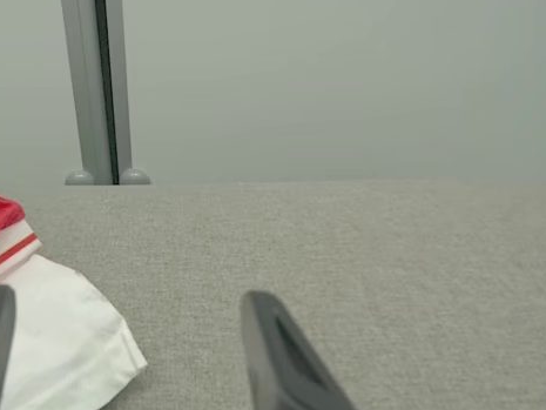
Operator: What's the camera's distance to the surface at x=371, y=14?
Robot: About 655 millimeters.
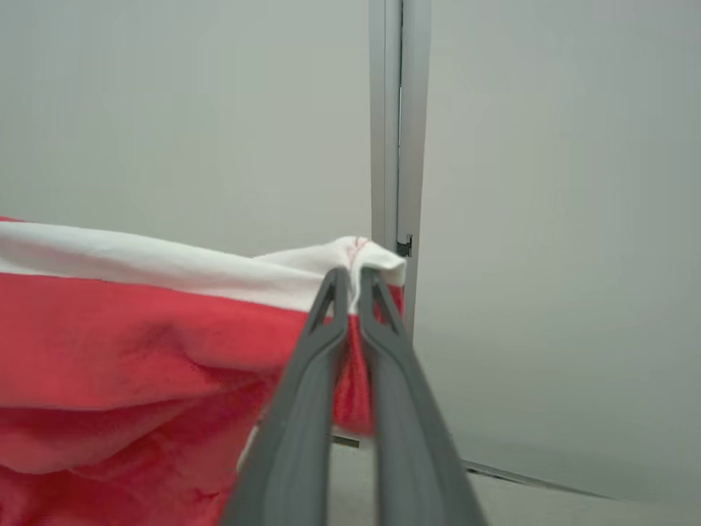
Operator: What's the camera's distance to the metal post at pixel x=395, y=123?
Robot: About 440 millimeters.
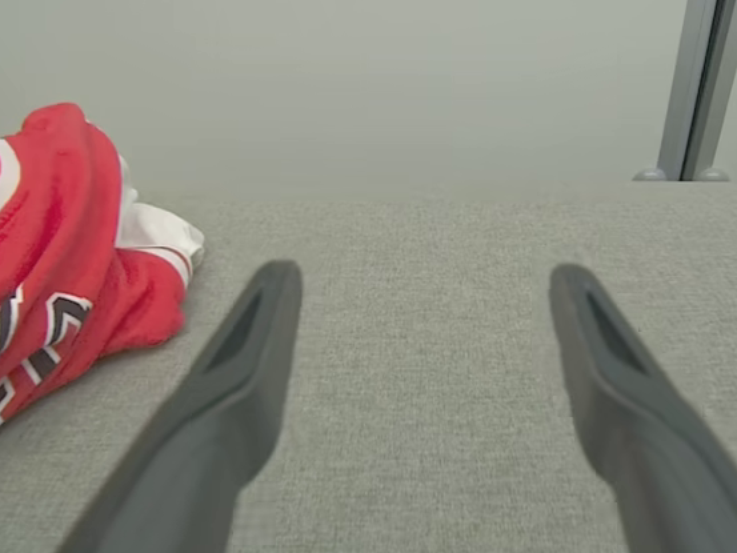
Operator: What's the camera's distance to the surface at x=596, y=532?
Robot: About 206 millimeters.
